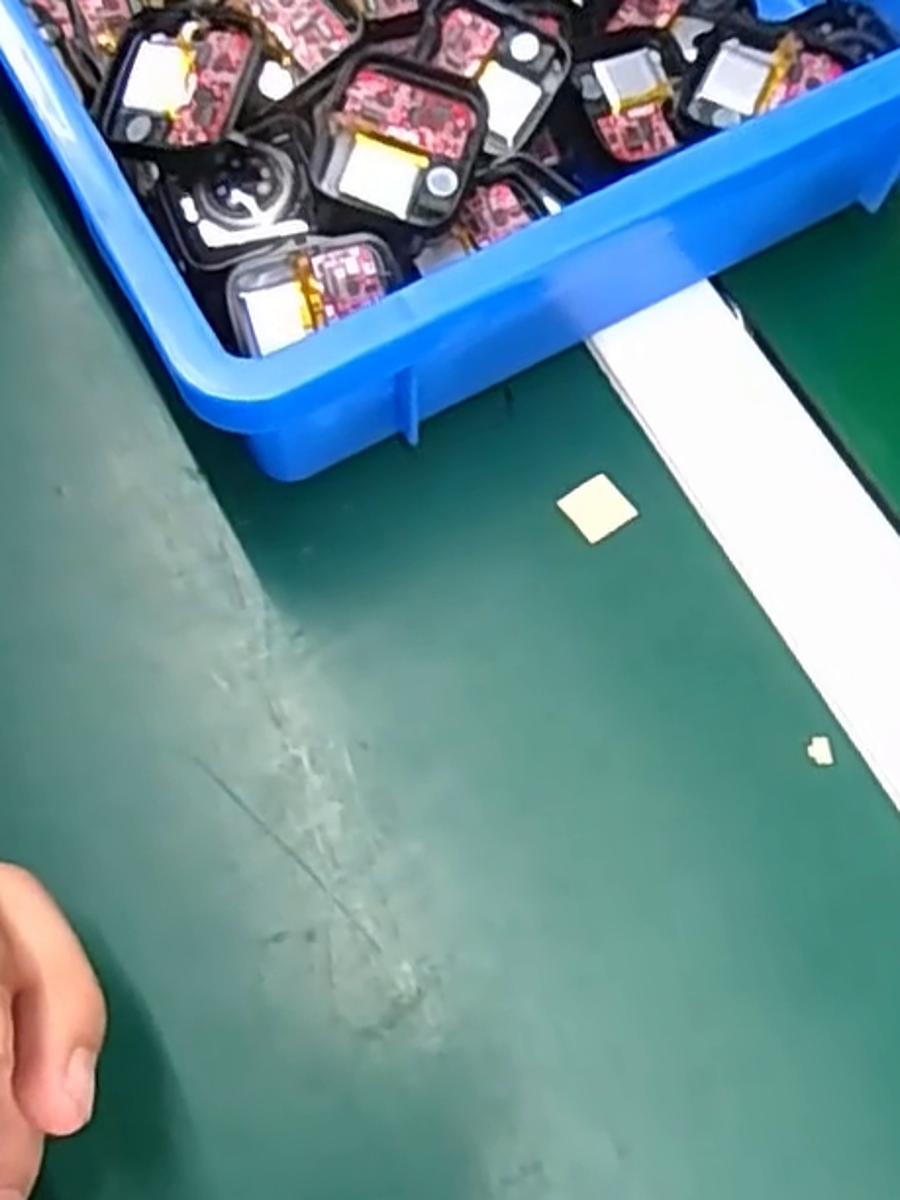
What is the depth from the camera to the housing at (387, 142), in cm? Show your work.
Opposite edges: (398, 58), (398, 225)
True size parallel to the image plane: about 4.1 cm
Size in the image = 225 - 58 = 167 px
Focal length: about 1090 px
Depth = focal length * true size / size in the image = 1090 * 4.1 / 167 = 26.8 cm
